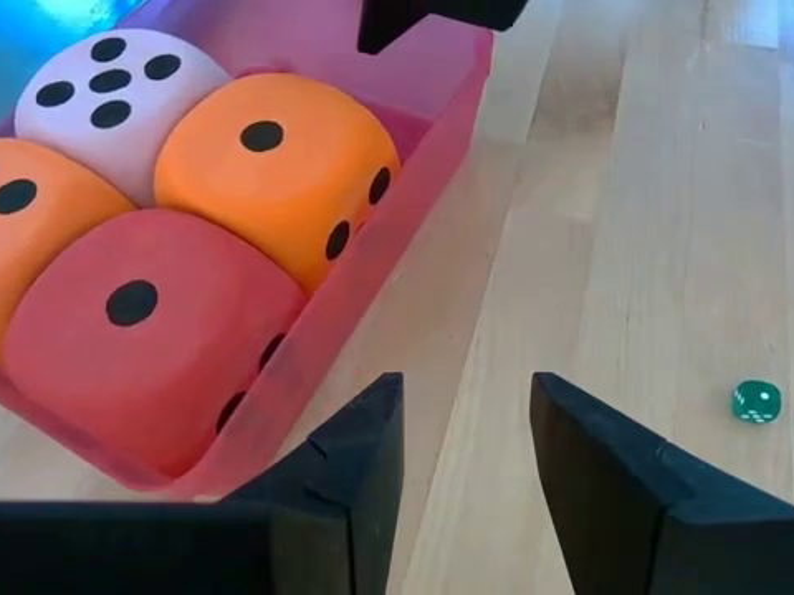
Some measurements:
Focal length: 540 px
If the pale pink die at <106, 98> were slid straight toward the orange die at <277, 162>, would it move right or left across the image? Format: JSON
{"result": "right"}
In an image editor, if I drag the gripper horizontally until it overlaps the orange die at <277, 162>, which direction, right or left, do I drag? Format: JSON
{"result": "left"}
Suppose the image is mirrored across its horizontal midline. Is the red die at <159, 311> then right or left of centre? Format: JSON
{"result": "left"}
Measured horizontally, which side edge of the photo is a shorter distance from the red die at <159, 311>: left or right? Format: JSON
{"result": "left"}
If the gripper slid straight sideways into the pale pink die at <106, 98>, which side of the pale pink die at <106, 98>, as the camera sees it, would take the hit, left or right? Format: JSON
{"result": "right"}
